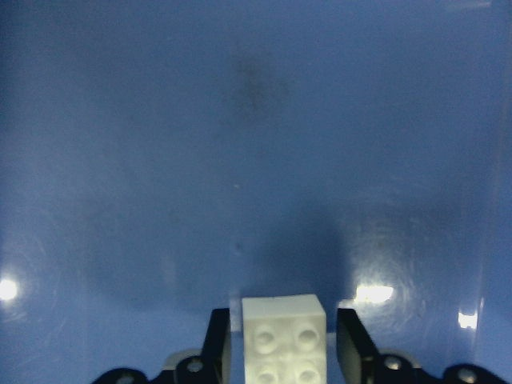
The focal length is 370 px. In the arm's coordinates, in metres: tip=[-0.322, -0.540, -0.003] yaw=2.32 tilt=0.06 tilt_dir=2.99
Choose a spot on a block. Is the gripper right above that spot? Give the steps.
Block: pixel (283, 326)
Spot straight below the gripper: (286, 326)
Offset right in the picture ~ -0.003 m
Offset up in the picture ~ 0.006 m
Picture right, in the arm's axes = (cos(yaw), sin(yaw)) = (cos(2.32), sin(2.32)) = (-0.681, 0.732)
Picture up, in the arm's axes = (-sin(yaw), cos(yaw)) = (-0.732, -0.681)
Move = offset right * picture right + offset up * picture up = -0.003 * (-0.681, 0.732) + 0.006 * (-0.732, -0.681) = (-0.002, -0.006) m
Target = tip + move = (-0.322, -0.540) + (-0.002, -0.006) = (-0.324, -0.546) m
Length of the move = sqrt((-0.002)**2 + (-0.006)**2) = 0.006 m
Lined up (within 0.02 m)? 0.006 < 0.02, so yes
